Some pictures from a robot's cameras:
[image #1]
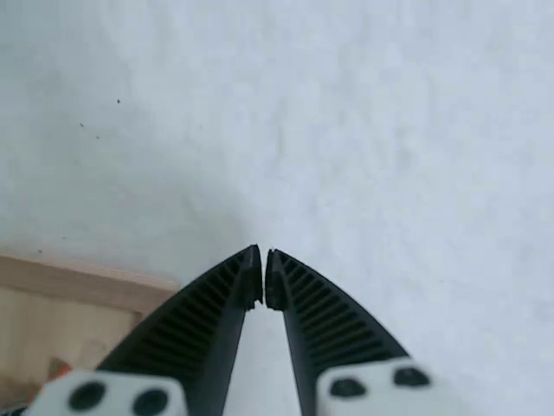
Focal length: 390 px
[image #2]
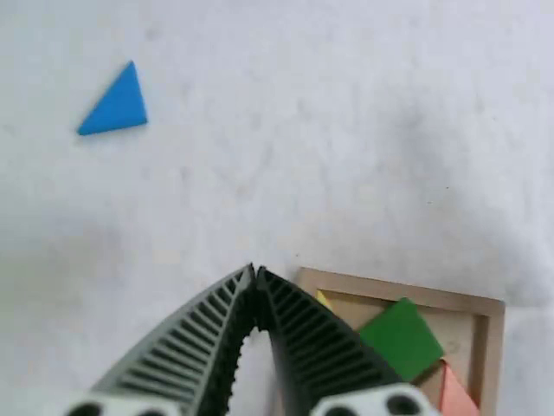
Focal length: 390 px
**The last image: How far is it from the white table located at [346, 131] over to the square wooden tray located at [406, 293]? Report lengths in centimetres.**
approximately 9.7 centimetres

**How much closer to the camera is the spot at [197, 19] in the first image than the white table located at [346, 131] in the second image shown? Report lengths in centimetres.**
10.0 centimetres

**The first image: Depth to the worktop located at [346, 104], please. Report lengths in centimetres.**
approximately 13.5 centimetres

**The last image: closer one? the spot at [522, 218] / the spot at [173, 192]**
the spot at [173, 192]

